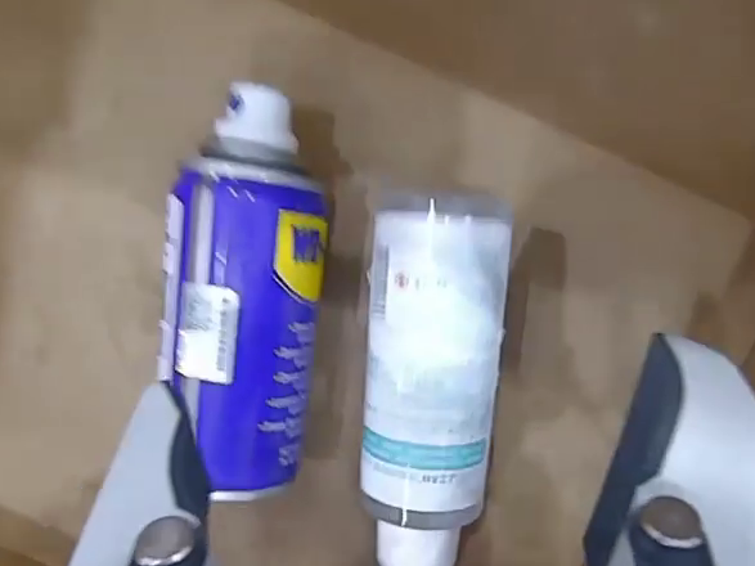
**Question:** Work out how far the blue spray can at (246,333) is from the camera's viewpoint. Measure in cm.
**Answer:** 17.5 cm

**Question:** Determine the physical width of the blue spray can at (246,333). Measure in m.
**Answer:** 0.044 m

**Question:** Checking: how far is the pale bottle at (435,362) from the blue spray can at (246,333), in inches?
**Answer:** 2.1 in

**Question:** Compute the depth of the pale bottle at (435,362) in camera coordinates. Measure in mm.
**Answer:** 169 mm

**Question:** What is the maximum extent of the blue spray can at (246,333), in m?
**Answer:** 0.119 m

